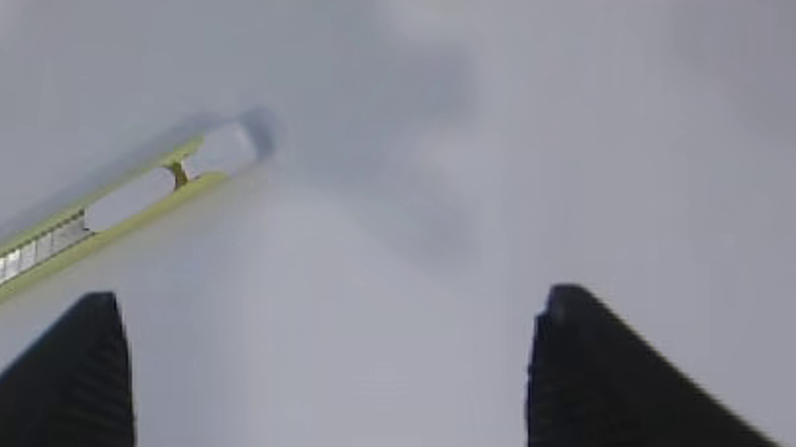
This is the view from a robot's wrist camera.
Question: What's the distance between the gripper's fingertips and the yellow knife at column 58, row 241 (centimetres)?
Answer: 17.5 cm.

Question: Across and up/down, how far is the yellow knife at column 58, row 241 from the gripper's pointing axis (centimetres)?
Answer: 7.4 cm to the left, 7.5 cm down.

